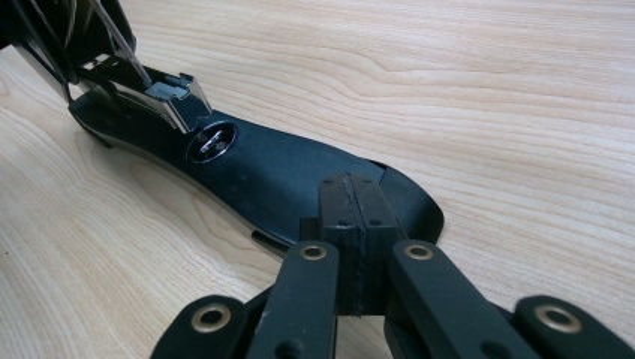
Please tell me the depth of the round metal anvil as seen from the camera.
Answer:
6.1in.
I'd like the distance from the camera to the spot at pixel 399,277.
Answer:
2.5in.
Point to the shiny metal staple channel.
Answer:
168,102
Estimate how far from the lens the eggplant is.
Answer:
Not found.
